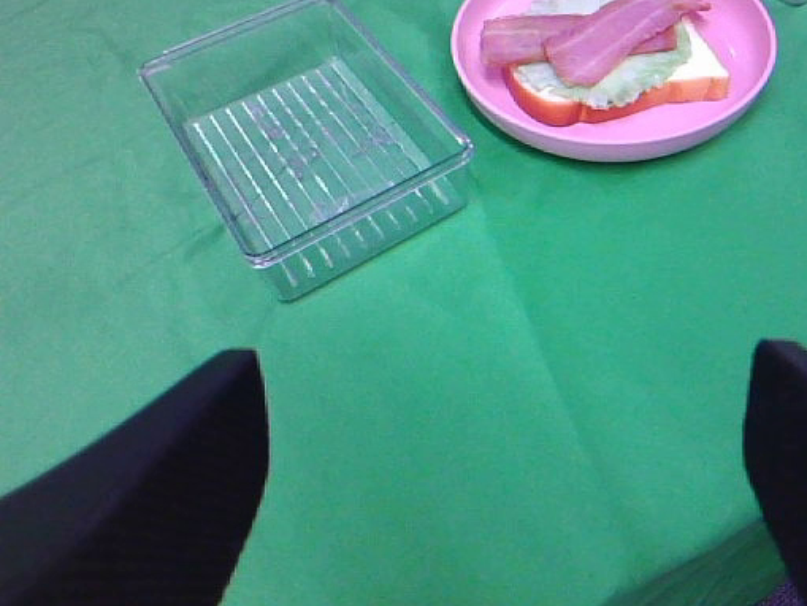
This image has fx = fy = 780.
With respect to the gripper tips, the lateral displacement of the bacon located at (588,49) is 6.1 cm right.
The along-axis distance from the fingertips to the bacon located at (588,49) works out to 39.4 cm.
